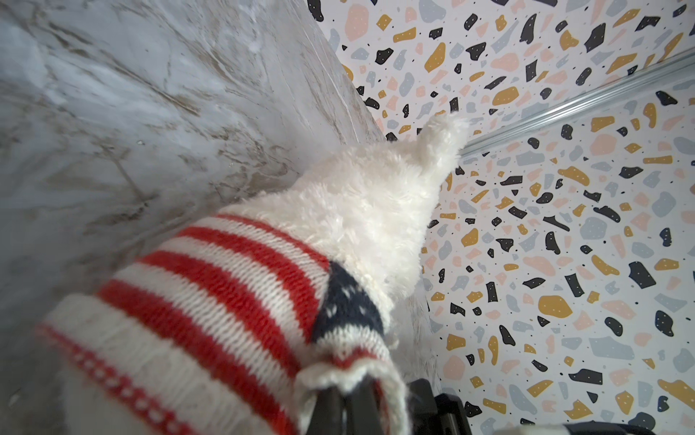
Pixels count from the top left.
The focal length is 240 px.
What distance is the point at 388,323 from the camera at?
Answer: 4.3 inches
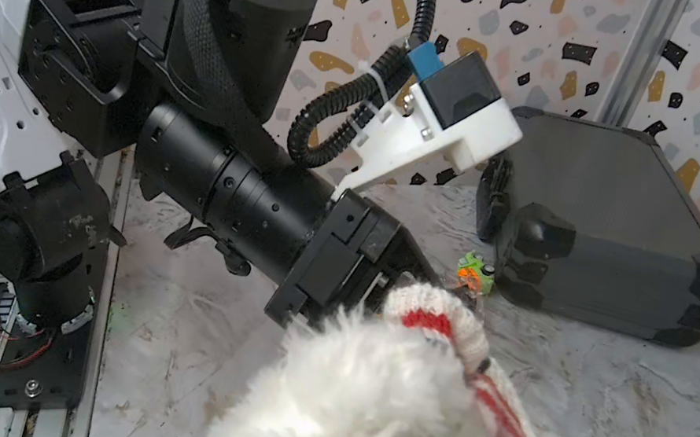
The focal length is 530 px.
What distance is the point at 581,273 from the camera at?
Answer: 23.0 inches
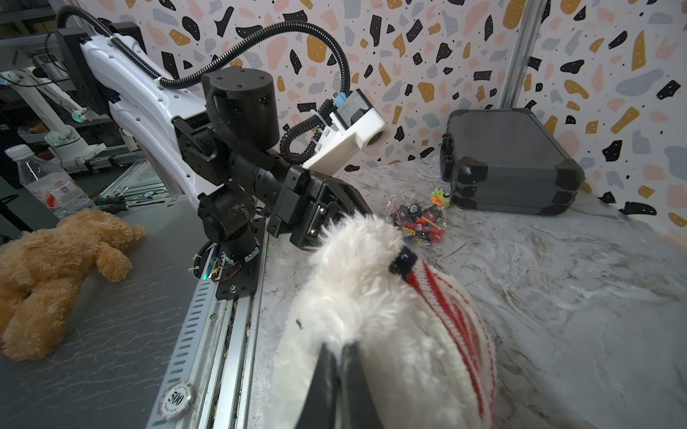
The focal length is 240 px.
What distance is the point at 511,205 from the camera at?
Answer: 19.6 inches
